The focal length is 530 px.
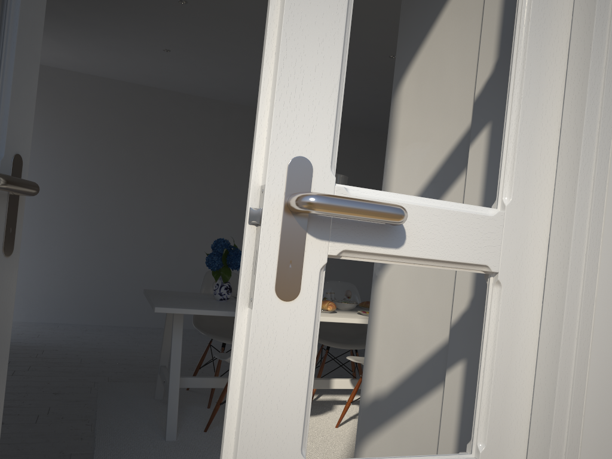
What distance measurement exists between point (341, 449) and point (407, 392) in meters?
1.31

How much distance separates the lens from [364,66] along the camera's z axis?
440 cm

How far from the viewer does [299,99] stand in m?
0.79

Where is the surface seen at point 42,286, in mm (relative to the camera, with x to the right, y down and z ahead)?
(-2662, 368, 5355)

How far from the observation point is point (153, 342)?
16.2ft

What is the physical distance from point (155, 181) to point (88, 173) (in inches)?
26.4

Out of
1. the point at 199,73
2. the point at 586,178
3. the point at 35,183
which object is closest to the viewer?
the point at 586,178

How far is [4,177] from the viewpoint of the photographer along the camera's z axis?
3.22ft

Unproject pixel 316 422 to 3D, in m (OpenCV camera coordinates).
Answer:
(0.06, 1.01, 3.10)

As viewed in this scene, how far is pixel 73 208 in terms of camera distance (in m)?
5.43

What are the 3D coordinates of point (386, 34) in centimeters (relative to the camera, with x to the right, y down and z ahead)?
(57, -152, 373)

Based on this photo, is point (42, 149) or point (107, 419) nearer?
point (107, 419)

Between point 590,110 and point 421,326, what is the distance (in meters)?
0.77

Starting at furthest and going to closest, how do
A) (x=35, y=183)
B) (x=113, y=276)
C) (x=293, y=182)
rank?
(x=113, y=276), (x=35, y=183), (x=293, y=182)

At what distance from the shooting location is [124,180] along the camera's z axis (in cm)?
560

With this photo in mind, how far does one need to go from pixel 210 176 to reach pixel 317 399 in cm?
318

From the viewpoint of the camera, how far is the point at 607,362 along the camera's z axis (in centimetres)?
96

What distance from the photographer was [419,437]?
1473 mm

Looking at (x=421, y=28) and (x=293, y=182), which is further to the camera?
(x=421, y=28)

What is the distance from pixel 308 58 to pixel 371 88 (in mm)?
4361

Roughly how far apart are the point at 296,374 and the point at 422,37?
1273 millimetres

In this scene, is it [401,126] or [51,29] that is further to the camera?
[51,29]

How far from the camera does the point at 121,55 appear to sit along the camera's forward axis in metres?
4.77
